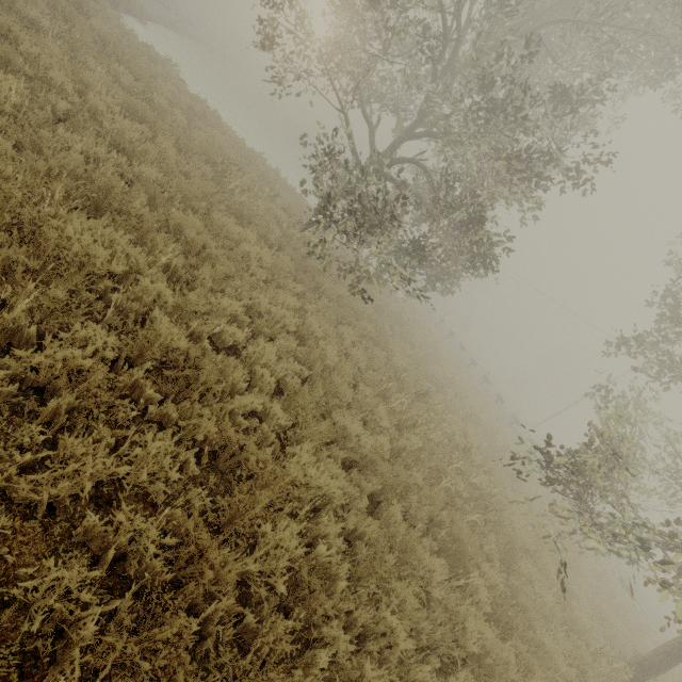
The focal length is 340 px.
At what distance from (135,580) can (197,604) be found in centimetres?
51

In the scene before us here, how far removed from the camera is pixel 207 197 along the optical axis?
8211 mm

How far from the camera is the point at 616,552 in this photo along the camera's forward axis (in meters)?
7.83

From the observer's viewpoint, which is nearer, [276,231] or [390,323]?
[276,231]

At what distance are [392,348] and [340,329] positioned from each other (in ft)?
10.8

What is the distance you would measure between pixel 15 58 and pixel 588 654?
14.7 m

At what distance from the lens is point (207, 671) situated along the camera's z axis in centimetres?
256

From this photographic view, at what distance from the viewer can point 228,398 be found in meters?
4.30

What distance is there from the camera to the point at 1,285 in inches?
124

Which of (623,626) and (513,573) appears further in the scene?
(623,626)

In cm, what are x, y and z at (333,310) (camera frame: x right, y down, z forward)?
(-21, -80, 898)

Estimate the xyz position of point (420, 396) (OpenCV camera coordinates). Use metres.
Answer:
(2.49, 1.75, 10.70)

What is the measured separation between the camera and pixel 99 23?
10078 mm

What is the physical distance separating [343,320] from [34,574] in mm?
8700

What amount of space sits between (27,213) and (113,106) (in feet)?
15.8

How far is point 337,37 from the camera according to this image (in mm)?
11883

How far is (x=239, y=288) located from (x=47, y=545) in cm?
469

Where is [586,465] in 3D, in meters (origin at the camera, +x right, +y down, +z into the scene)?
(4.75, 2.40, 6.59)

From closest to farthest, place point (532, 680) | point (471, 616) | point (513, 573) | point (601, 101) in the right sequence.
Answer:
point (471, 616) < point (532, 680) < point (513, 573) < point (601, 101)

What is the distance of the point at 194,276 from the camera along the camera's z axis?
5715 mm

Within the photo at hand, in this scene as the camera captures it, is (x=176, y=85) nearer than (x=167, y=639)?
No

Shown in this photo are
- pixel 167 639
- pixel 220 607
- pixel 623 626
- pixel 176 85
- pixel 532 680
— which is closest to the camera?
pixel 167 639

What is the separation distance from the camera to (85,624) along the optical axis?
2.05 metres
